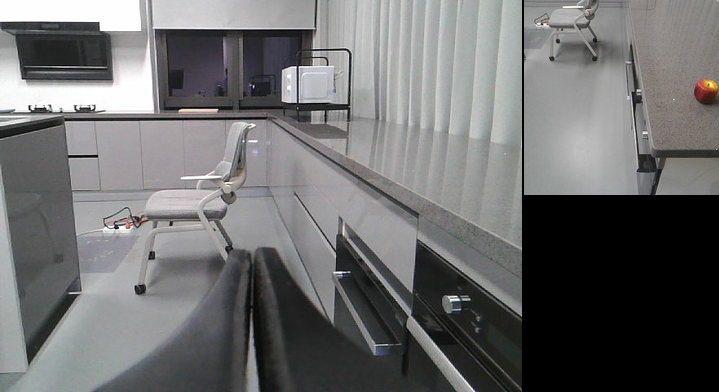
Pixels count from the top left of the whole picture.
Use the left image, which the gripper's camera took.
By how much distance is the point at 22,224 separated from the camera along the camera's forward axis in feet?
5.05

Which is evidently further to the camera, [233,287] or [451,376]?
[451,376]

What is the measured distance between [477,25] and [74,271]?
7.187 feet

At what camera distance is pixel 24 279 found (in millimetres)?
1542

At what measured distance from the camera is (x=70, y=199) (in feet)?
6.72

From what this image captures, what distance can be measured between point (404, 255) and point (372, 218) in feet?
0.70

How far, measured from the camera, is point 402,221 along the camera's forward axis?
35.66 inches

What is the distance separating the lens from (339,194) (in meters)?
1.43

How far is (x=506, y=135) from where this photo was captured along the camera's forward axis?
1.53 m

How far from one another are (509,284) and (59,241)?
6.032ft

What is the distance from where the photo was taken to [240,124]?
227.2 cm

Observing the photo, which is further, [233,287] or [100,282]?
[100,282]

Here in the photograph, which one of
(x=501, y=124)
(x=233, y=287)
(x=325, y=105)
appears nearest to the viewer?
(x=233, y=287)

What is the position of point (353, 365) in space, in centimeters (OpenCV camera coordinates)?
(1.6, 3.0, 6.5)

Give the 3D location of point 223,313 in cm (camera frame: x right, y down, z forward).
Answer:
(-0.6, 2.7, 8.1)

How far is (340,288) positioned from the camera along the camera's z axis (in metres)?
1.39

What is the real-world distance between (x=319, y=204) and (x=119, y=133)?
2.75 metres
